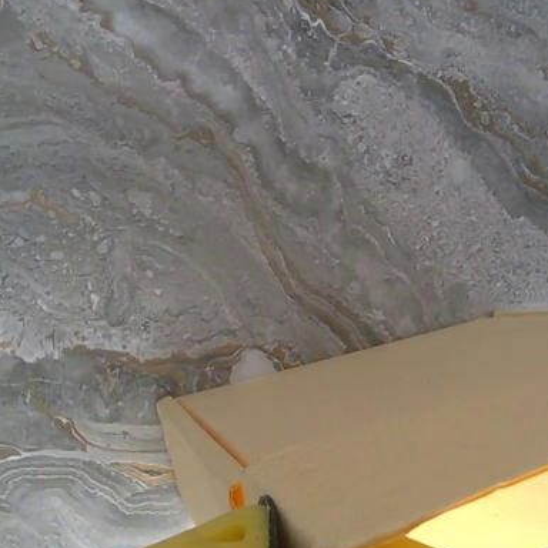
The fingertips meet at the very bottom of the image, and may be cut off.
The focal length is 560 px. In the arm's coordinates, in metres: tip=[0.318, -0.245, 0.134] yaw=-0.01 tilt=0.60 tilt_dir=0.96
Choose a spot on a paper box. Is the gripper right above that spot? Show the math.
Paper box: at (490, 440)
Where the gripper would land: (184, 447)
Offset right in the picture ≈ 0.035 m
Offset up in the picture ≈ 0.015 m
Picture right, in the arm's axes = (cos(yaw), sin(yaw)) = (cos(-0.01), sin(-0.01)) = (1.000, -0.010)
Picture up, in the arm's axes = (-sin(yaw), cos(yaw)) = (0.010, 1.000)
Move = offset right × picture right + offset up × picture up = 0.035 × (1.000, -0.010) + 0.015 × (0.010, 1.000) = (0.035, 0.015) m
Goal = tip + move = (0.318, -0.245) + (0.035, 0.015) = (0.353, -0.230) m
Distance to move = √(0.035² + 0.015²) = 0.038 m
Lined up (within 0.02 m)? 0.038 ≥ 0.02, so no
